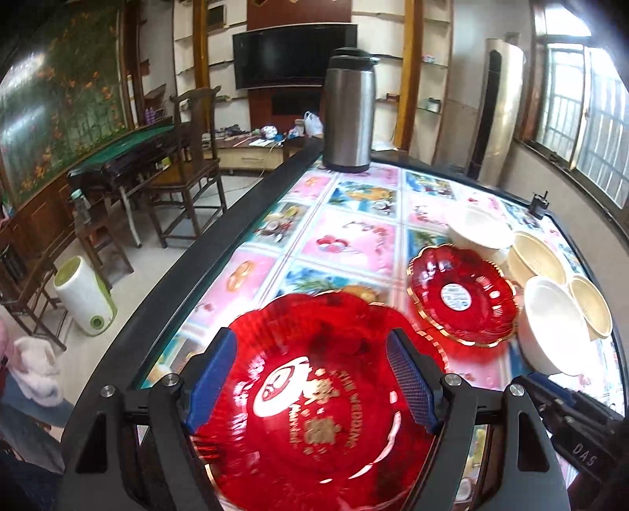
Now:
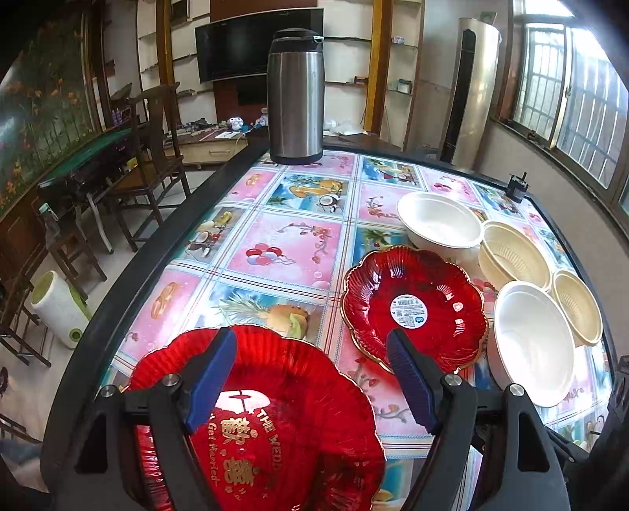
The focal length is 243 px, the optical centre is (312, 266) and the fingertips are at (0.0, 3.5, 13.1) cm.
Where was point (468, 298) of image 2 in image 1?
[501, 289]
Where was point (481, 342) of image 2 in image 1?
[513, 324]
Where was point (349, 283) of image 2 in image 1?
[411, 270]
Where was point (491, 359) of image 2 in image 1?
[521, 338]
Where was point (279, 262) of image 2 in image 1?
[347, 251]
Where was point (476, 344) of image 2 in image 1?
[509, 325]
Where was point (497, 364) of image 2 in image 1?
[527, 340]
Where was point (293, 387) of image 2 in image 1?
[369, 351]
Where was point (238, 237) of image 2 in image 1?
[307, 228]
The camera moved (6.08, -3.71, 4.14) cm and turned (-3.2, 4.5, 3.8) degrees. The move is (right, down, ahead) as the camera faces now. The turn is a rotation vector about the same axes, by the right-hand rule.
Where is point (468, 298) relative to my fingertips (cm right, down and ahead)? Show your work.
Same point in image 1: (501, 289)
Lens distortion: too large to triangulate
Depth ≈ 23.4 cm
Right of the camera ≈ 17.8 cm
Down from the camera ≈ 3.6 cm
Offset = (right, down, depth) - fingertips = (17.8, 3.6, 23.4) - (0.0, 3.5, 13.1) = (17.8, 0.1, 10.3) cm
Between the fingers? no
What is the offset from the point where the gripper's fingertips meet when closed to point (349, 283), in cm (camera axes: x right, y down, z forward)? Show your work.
Same point in image 1: (411, 270)
Lens distortion: too large to triangulate
Depth ≈ 24.3 cm
Right of the camera = (x - centre x) · depth / focal length = (349 - 312) · 24.3 / 243 = 3.7 cm
Down from the camera = (y - centre y) · depth / focal length = (283 - 266) · 24.3 / 243 = 1.7 cm
Offset = (right, down, depth) - fingertips = (3.7, 1.7, 24.3) - (0.0, 3.5, 13.1) = (3.7, -1.8, 11.2) cm
Between the fingers? no
